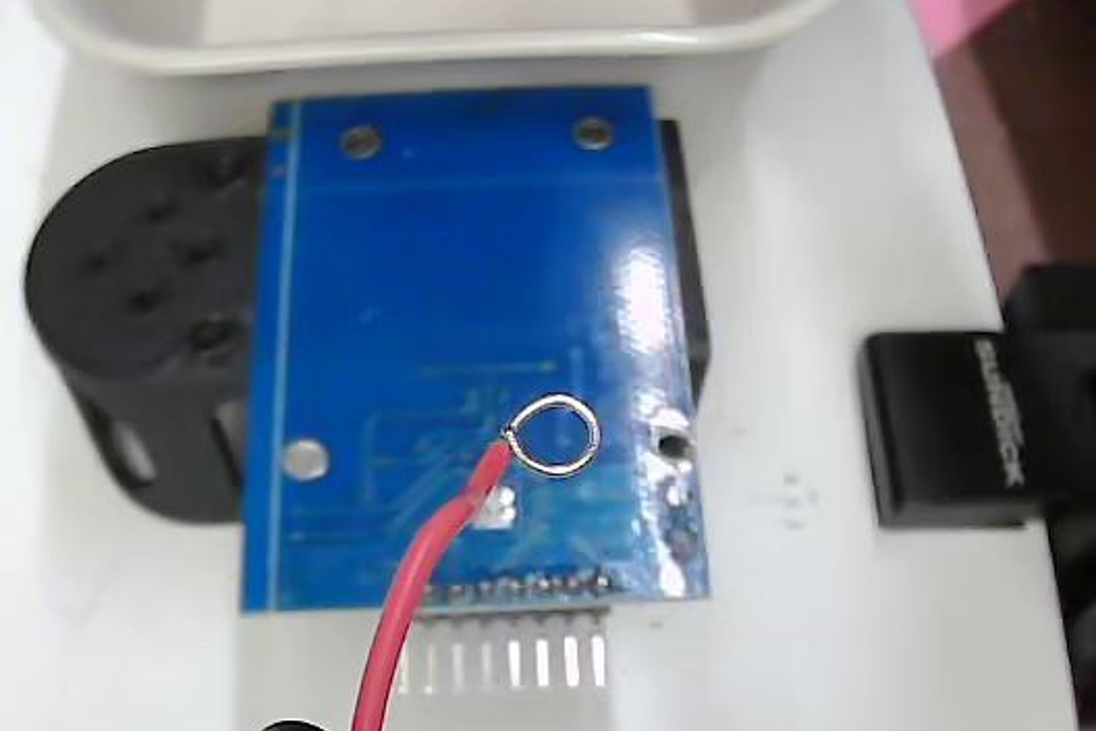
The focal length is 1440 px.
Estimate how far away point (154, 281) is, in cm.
29.4
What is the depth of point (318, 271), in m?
0.29
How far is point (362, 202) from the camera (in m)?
0.29
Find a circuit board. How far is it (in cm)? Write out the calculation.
Pixel: (466, 260)
Edge pixels: (254, 360), (684, 343)
Apparent size = √((684 − 254)² + (360 − 343)²) = 430 px
True size ≈ 8.4 cm
Distance from the camera = focal length × true size ÷ apparent size = 1440 × 8.4 ÷ 430 = 28.1 cm
